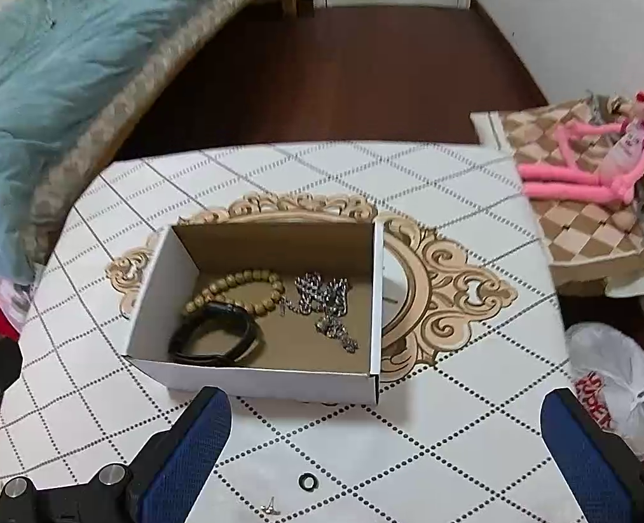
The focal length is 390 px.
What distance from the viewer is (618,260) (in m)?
0.550

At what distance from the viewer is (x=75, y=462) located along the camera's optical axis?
26.7 centimetres

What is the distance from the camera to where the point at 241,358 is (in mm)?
309

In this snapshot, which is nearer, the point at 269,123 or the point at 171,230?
the point at 171,230

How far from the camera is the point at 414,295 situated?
32.5cm

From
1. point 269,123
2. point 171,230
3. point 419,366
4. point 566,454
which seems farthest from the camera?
point 269,123

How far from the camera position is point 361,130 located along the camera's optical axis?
120.6cm

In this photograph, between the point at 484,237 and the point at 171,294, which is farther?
the point at 484,237

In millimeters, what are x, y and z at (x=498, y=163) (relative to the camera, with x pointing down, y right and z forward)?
(-117, 200, 411)

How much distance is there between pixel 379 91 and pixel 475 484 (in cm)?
137.2

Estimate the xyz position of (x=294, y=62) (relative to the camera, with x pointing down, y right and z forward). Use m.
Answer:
(-0.864, -0.148, 1.555)

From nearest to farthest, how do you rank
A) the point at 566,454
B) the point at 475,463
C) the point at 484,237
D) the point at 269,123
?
the point at 566,454, the point at 475,463, the point at 484,237, the point at 269,123

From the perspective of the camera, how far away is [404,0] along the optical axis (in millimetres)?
1937

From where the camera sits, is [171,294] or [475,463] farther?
[171,294]

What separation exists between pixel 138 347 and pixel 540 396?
1.005 feet

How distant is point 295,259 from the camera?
331 millimetres

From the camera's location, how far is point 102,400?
30.1 cm

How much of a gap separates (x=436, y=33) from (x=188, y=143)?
1.310 m

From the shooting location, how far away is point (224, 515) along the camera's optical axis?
238 millimetres

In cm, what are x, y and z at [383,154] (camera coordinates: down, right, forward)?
(-12.4, 6.8, 43.7)

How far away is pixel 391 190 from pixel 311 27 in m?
1.849

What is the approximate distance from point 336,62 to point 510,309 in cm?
151.0

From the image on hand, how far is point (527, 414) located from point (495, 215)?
0.201 metres
